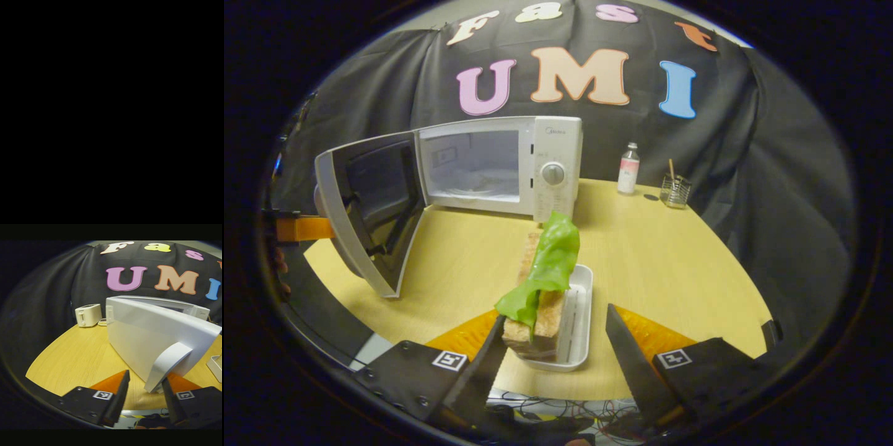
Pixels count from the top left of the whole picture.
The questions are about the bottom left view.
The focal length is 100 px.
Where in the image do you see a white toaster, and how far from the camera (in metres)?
[88, 315], 0.592 metres

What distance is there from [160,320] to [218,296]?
100.8cm

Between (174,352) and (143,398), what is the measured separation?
192mm

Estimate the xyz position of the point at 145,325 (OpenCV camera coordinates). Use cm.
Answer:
(5.1, -1.6, 14.1)

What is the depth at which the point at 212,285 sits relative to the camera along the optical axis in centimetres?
39.8

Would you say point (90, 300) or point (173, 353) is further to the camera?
point (90, 300)

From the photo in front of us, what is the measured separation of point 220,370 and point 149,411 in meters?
0.273

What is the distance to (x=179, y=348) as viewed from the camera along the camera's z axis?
7.9cm

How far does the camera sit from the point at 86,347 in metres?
0.429

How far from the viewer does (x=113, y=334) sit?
0.323 m

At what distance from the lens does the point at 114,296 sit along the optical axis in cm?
71.5

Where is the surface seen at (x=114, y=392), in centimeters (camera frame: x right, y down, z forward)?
(-0.2, 6.5, 8.5)

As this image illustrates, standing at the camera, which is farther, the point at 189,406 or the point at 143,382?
the point at 143,382

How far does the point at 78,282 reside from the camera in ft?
2.254

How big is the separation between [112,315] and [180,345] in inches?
8.52

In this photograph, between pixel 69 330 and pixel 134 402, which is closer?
pixel 134 402

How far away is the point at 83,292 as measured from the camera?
733mm

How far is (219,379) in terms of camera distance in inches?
5.50
